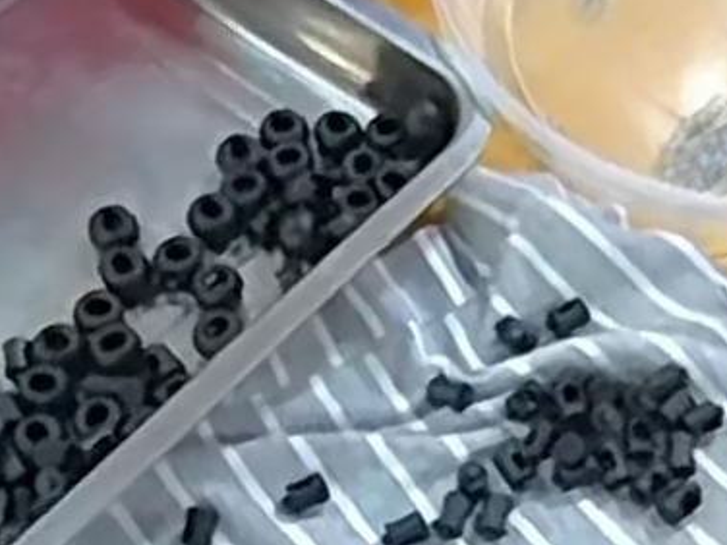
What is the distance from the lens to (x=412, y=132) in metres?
0.52

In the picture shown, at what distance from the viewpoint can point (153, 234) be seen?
0.52 meters

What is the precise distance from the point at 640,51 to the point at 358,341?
160 mm

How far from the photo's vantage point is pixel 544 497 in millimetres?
460

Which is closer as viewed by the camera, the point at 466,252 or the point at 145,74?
the point at 466,252

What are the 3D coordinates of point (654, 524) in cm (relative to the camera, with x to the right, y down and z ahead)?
(9.1, 7.9, 45.2)

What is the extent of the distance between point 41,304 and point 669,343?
21.0 cm

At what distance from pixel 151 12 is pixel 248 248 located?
0.12 meters

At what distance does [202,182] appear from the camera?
0.53 m

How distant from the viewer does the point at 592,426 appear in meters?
0.47

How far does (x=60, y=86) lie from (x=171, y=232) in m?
0.09

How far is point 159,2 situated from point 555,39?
6.03 inches

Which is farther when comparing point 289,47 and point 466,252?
point 289,47

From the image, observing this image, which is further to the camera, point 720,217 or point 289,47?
point 289,47

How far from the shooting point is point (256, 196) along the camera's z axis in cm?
51.6

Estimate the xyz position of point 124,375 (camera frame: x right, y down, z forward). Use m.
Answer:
(-0.077, 0.033, 0.479)

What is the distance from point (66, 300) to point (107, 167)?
6.0 cm

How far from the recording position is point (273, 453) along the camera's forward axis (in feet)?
1.54

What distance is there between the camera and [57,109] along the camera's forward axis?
21.86 inches

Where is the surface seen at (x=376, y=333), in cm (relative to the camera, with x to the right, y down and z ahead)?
(0.4, 2.0, 48.7)

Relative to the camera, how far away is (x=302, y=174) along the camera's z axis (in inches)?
20.38
